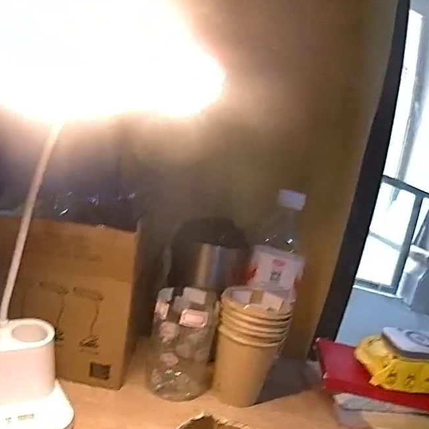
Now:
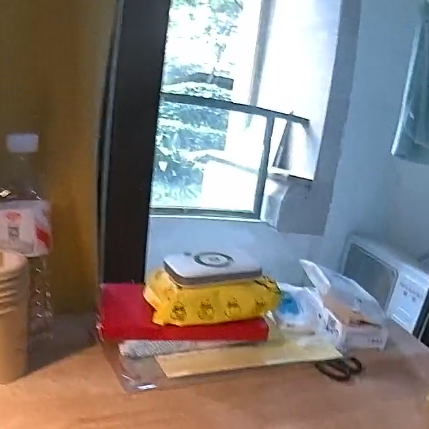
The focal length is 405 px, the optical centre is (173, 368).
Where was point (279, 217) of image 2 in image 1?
[415, 296]
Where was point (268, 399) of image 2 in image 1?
out of view
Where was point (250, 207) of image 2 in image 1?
[388, 282]
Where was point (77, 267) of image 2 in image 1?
[303, 318]
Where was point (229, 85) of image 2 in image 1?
hidden
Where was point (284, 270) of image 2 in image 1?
hidden
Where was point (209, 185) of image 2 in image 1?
hidden
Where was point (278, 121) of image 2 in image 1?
[425, 201]
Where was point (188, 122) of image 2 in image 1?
hidden
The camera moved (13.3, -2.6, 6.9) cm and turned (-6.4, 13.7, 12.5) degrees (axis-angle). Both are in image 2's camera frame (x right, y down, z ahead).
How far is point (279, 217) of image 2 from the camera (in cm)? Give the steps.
In image 1: (415, 296)
Lens distortion: too large to triangulate
Depth ≈ 206.4 cm
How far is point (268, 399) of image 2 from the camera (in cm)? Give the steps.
In image 1: out of view, so can't triangulate
Depth ≈ 38.2 cm
